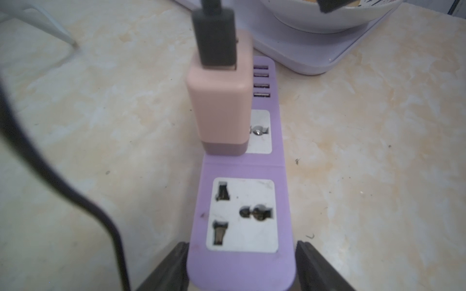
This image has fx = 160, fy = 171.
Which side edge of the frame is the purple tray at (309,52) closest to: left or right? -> right
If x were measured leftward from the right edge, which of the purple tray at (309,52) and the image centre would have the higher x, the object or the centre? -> the centre
